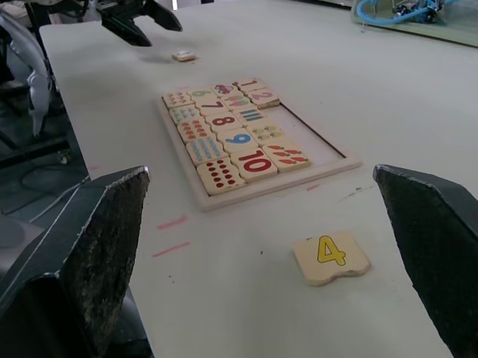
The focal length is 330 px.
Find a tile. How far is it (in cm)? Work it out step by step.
Pixel: (331, 257)
Edge pixels: (300, 265), (361, 249)
Size in the image = √((361 - 300)² + (265 - 249)²) = 63 px
Real size ≈ 3.6 cm
Distance from the camera = focal length · real size / size in the image = 330 · 3.6 / 63 = 18.9 cm
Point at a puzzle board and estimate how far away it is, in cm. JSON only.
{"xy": [309, 157], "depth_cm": 25.7}
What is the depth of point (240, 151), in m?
0.269
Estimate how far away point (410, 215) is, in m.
0.083
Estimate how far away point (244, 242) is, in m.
0.199
